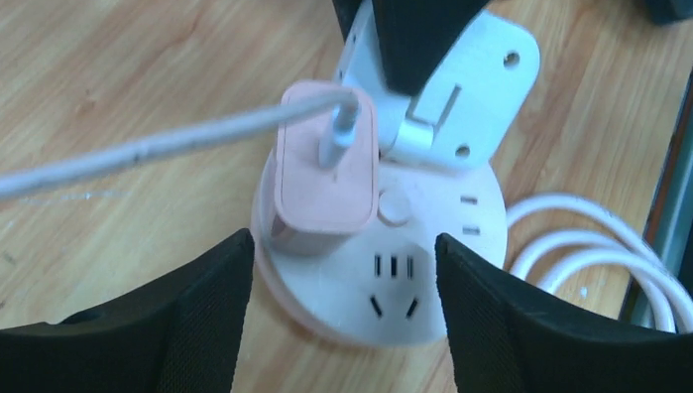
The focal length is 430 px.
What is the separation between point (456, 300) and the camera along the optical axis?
0.120 metres

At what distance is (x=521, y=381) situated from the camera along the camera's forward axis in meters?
0.075

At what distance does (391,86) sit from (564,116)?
14.0 centimetres

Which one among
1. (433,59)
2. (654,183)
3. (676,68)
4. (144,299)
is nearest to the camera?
(144,299)

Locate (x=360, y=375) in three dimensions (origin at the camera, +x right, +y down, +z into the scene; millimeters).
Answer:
(6, 73, 175)

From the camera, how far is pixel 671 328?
19.1 cm

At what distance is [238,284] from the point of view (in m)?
0.127

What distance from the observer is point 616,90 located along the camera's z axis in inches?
9.38

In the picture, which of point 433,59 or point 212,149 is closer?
point 433,59

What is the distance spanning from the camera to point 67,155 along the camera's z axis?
7.34 inches

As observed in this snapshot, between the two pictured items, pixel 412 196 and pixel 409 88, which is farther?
pixel 412 196

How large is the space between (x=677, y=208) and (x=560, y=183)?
0.214 feet

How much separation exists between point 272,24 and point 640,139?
208 mm

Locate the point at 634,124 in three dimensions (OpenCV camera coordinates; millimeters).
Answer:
(158, -40, 233)

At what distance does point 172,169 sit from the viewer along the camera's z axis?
191mm

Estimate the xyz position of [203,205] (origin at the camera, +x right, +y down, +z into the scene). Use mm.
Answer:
(-63, 4, 188)

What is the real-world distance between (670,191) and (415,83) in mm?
177

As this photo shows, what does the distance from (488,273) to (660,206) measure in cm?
17.5

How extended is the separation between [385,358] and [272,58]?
152mm

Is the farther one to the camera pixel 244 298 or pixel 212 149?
pixel 212 149

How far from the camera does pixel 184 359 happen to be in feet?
0.288

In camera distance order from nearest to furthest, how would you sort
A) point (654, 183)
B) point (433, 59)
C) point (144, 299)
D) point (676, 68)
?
point (144, 299), point (433, 59), point (654, 183), point (676, 68)

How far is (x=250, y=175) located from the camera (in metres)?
0.195
